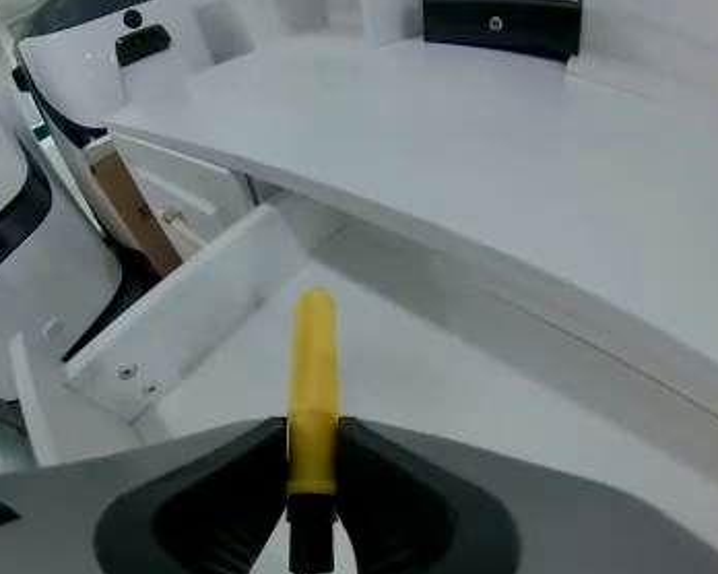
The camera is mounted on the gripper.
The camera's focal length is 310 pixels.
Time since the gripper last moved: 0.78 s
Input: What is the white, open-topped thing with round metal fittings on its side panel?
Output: A pulled-out drawer
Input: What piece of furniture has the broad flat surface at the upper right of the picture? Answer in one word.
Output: Desk
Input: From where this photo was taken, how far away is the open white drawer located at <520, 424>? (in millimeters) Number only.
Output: 202
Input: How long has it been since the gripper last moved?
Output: It has been 0.78 s since the gripper last moved.
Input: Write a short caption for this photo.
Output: A gripper holds a slim yellow object above an open white drawer.
